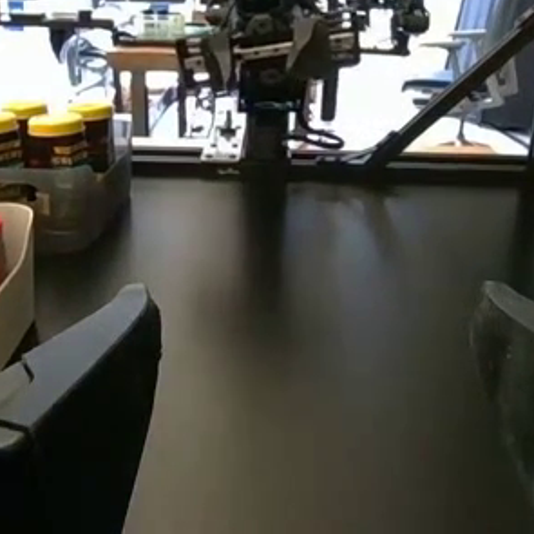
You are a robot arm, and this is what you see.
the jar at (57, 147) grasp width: 50 mm
